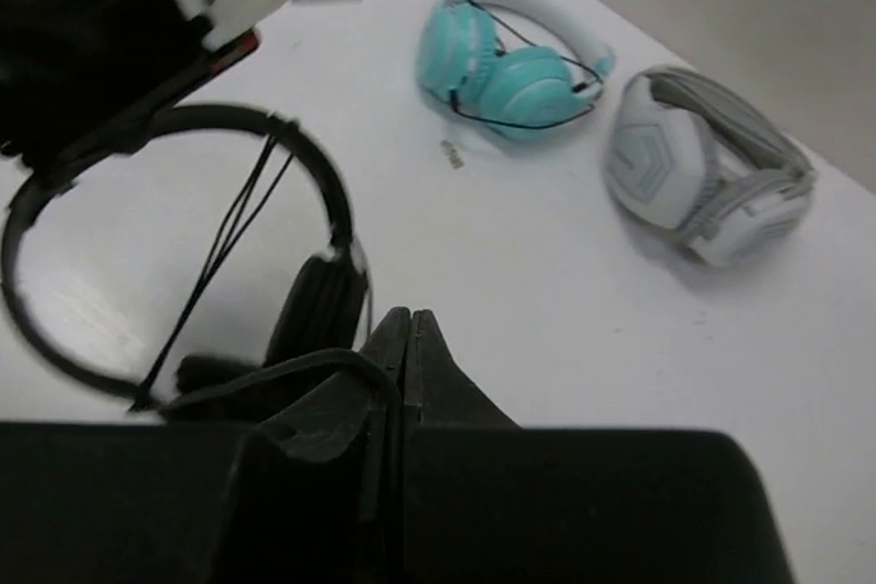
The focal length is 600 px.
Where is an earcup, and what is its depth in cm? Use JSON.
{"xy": [456, 55], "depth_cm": 49.6}
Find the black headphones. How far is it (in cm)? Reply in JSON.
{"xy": [323, 304], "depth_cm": 29.1}
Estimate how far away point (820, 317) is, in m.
0.546
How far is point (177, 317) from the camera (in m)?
0.404
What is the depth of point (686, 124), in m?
0.478
